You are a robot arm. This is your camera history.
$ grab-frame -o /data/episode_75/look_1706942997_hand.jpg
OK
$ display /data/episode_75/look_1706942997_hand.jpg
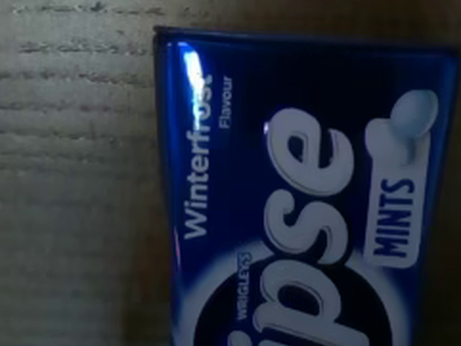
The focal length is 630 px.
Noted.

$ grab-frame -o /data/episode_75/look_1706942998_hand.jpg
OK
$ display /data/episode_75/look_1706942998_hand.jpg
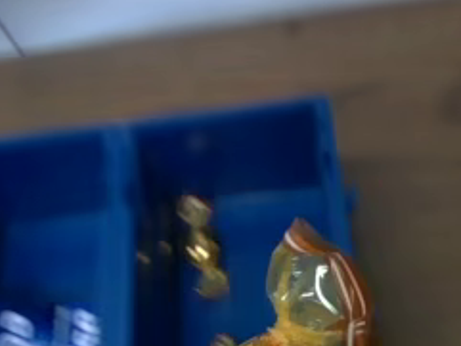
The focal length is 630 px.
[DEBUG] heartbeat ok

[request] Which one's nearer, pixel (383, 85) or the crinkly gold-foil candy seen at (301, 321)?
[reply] The crinkly gold-foil candy seen at (301, 321)
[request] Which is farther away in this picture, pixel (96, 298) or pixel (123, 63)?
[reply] Pixel (123, 63)
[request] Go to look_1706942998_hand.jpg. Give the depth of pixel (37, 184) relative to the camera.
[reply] Approximately 334 millimetres
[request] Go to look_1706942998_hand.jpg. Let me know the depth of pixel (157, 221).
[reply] Approximately 311 millimetres
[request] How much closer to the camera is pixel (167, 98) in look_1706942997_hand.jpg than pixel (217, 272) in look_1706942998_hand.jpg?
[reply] 257 millimetres
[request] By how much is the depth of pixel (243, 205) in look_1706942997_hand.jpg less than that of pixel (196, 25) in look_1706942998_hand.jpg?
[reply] 351 millimetres
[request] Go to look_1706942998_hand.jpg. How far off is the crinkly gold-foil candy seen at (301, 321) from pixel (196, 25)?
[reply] Approximately 365 millimetres
